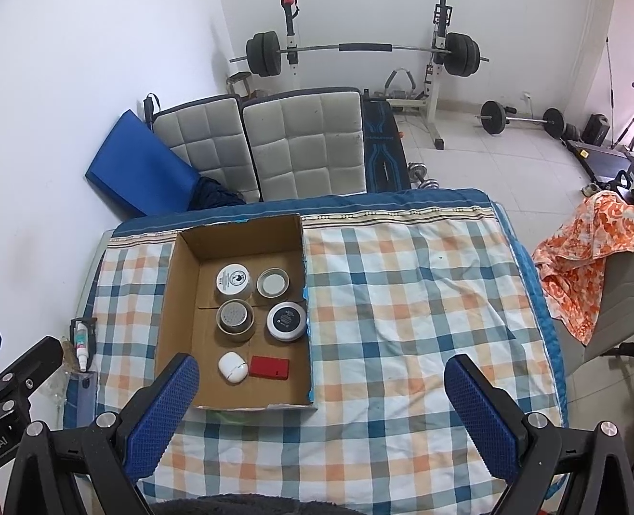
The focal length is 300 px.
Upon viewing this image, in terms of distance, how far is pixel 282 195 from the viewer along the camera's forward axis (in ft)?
3.678

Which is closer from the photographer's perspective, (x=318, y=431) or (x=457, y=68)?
(x=318, y=431)

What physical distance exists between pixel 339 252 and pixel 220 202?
68.3cm

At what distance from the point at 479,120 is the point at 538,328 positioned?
235.7 centimetres

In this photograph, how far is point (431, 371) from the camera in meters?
0.469

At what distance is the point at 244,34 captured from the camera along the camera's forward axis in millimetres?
1732

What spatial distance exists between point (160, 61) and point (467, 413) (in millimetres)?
1507

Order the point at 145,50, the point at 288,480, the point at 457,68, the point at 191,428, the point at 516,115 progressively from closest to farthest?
the point at 288,480 < the point at 191,428 < the point at 145,50 < the point at 457,68 < the point at 516,115

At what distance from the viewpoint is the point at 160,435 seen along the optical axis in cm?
7.1

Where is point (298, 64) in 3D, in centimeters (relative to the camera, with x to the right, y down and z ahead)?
(-14.0, -143.8, 186.8)

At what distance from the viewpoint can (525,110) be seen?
2064 mm

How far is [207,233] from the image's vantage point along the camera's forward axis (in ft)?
1.871

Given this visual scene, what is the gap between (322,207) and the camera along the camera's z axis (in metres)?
0.690

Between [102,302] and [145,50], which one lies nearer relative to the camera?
[102,302]

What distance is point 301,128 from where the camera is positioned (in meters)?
0.927

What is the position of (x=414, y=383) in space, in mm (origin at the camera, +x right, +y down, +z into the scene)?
(168, 217, 461)

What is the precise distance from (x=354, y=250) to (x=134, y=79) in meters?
1.065

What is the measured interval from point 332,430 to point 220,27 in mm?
2370

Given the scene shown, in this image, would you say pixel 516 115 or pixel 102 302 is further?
pixel 516 115

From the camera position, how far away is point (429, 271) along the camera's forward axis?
22.77 inches

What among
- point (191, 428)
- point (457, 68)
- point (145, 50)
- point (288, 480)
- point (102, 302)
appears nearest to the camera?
point (288, 480)

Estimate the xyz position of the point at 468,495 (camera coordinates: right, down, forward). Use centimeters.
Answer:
(25.7, 40.0, 33.2)

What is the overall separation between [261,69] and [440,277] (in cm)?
171.8
